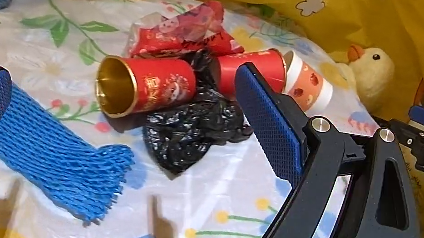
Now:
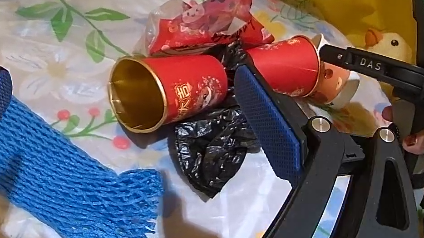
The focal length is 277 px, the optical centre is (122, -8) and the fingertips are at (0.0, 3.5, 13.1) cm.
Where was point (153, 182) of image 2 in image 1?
[124, 154]
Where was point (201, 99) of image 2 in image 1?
[169, 92]
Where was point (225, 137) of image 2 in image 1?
[188, 125]
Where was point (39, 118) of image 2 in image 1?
[36, 102]
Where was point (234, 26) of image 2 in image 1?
[206, 36]
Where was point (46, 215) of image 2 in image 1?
[35, 175]
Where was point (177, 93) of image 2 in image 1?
[147, 83]
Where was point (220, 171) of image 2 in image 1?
[186, 155]
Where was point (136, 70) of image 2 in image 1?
[118, 69]
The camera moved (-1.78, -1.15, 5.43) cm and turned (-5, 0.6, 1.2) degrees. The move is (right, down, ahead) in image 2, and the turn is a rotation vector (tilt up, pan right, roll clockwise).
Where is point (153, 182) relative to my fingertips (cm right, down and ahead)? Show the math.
Match in image 1: (124, 154)
Lens distortion: too large to triangulate
Depth by eye ≈ 14.5 cm
Right of the camera ≈ 2.0 cm
Down from the camera ≈ 12.2 cm
Offset = (right, down, depth) − fingertips = (2.0, 12.2, 14.5) − (0.0, 3.5, 13.1) = (2.0, 8.7, 1.4) cm
Between the fingers? no
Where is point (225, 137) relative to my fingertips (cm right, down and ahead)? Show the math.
Match in image 1: (188, 125)
Lens distortion: too large to triangulate
Depth by eye ≈ 17.2 cm
Right of the camera ≈ 7.5 cm
Down from the camera ≈ 10.6 cm
Offset = (right, down, depth) − fingertips = (7.5, 10.6, 17.2) − (0.0, 3.5, 13.1) = (7.5, 7.1, 4.1) cm
Between the fingers? no
